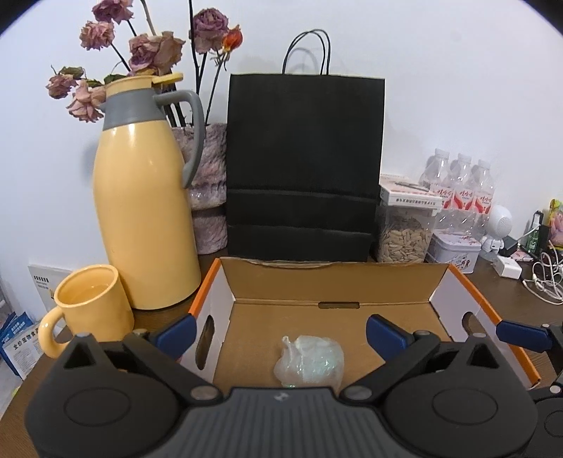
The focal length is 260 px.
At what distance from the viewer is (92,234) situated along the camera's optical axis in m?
0.61

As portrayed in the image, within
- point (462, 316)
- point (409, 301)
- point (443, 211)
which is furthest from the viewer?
point (443, 211)

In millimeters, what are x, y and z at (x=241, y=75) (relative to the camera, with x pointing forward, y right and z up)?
(350, -67, 291)

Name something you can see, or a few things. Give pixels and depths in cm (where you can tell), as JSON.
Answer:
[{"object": "brown counter", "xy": [510, 303]}, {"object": "yellow thermos jug", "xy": [140, 211], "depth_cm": 28.1}, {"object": "crumpled plastic bag", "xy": [309, 362], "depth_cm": 21.0}, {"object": "yellow mug", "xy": [91, 310], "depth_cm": 23.0}, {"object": "open cardboard box", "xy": [331, 278], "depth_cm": 33.9}]

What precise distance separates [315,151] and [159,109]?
242mm

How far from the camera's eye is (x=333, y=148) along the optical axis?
15.13 inches

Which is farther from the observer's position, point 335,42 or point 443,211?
point 443,211

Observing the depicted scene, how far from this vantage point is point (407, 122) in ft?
1.46

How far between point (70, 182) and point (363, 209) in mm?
767

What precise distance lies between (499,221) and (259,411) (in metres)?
0.65

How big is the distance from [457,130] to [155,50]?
0.59 meters

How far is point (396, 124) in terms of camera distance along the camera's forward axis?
17.71 inches

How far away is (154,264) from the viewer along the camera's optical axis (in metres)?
0.31

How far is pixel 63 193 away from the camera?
0.56 metres

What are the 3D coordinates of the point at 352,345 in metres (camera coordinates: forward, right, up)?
(0.292, 0.084, -0.108)

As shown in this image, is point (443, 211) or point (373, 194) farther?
point (443, 211)

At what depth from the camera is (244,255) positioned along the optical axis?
1.562ft

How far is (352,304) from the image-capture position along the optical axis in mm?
357
